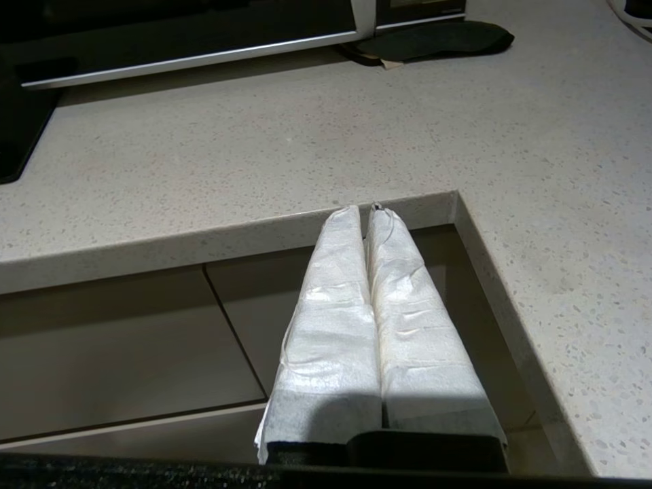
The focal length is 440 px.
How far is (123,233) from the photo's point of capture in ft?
1.146

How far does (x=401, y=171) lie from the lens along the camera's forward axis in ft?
1.164

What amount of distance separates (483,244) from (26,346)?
1.396ft

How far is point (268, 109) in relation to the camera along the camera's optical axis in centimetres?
44.0

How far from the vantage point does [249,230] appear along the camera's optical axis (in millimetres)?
337

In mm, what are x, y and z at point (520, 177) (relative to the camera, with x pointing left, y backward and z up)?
(-148, -336, 51)

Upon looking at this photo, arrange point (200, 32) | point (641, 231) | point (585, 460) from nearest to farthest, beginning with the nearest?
point (585, 460) < point (641, 231) < point (200, 32)

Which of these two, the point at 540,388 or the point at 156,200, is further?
the point at 156,200

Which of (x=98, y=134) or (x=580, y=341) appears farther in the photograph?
(x=98, y=134)

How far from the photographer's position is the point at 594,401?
22.7 centimetres

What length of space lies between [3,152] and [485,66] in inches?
19.55

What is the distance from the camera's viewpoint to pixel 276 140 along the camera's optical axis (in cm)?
40.4

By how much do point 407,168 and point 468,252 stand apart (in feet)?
0.275

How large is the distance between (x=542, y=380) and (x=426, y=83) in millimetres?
306

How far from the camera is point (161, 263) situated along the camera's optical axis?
35.2cm

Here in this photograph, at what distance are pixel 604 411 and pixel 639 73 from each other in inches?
13.28

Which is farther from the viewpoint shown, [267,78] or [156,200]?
[267,78]

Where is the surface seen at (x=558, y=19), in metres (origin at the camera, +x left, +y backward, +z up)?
(-0.259, -0.488, 0.251)

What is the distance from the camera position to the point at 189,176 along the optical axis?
38.6cm

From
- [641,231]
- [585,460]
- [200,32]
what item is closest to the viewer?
[585,460]

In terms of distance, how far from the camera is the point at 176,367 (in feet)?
1.574

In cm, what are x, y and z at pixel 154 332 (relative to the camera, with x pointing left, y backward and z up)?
(17.0, -42.6, -8.6)

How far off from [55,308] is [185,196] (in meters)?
0.155
